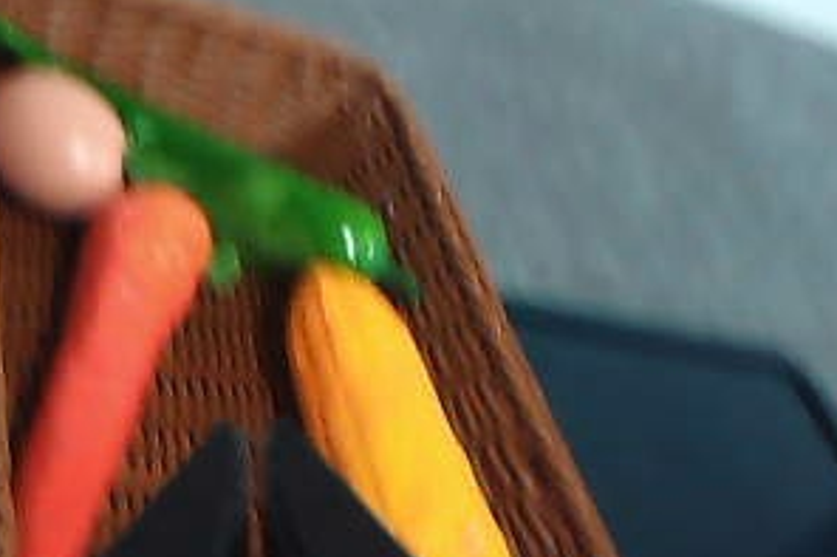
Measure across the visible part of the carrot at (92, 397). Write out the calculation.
Actual size ≈ 2.9 cm
Edges: (45, 381), (142, 414)
Size in pixels = √((142 - 45)² + (414 - 381)²) = 102 px
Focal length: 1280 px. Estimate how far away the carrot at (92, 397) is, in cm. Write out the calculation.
Distance from the camera = focal length × actual size / size in pixels = 1280 × 2.9 / 102 = 36.4 cm
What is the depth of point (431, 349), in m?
0.434
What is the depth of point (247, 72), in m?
0.509
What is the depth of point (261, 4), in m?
0.636
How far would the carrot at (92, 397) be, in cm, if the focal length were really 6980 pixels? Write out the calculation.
Distance from the camera = focal length × actual size / size in pixels = 6980 × 2.9 / 102 = 198.5 cm
